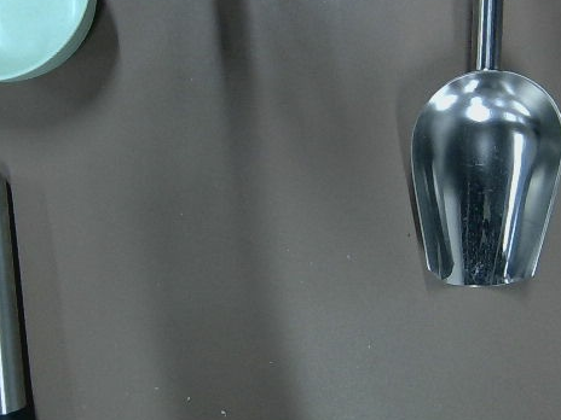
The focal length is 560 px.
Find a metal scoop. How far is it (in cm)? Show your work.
Pixel: (489, 136)
Edge pixels: (426, 105), (555, 105)
Apparent span = 555 - 426 = 129 px
Physical span ≈ 7.8 cm
Distance from the camera = focal length · physical span / apparent span = 560 · 7.8 / 129 = 33.9 cm
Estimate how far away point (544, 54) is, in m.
0.399
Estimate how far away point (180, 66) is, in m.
0.421
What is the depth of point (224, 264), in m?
0.404
